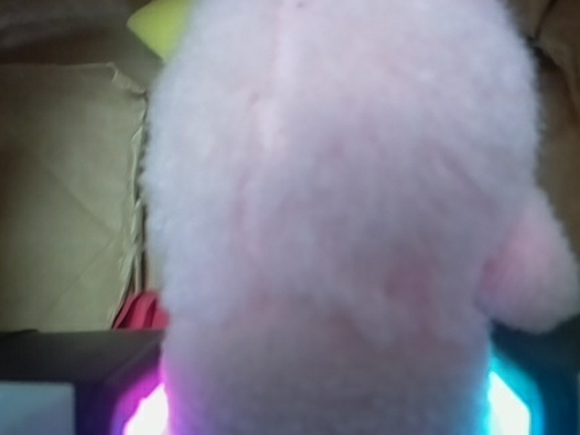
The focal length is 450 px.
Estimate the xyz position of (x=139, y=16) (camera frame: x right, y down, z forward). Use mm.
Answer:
(-61, -80, 174)

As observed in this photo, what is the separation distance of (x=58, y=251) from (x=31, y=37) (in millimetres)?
90

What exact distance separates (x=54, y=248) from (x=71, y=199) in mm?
22

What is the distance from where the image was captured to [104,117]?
0.18 m

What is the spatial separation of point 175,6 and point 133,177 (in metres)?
0.07

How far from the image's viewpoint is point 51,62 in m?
0.18

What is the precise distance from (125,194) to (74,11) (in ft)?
0.25

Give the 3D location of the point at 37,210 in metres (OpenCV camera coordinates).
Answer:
(-0.107, -0.003, 0.186)

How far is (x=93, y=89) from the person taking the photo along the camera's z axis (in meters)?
0.18

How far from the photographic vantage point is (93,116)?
181 mm

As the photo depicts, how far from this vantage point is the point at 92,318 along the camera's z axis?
186mm

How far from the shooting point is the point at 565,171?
166 millimetres

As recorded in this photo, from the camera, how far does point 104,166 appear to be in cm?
18.2

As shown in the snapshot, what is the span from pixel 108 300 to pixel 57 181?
0.05 m

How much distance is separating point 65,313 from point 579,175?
215 millimetres

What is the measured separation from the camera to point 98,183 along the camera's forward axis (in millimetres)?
183

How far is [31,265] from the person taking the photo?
0.19 metres

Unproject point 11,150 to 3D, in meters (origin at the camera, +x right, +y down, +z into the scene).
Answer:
(-0.118, -0.028, 0.185)
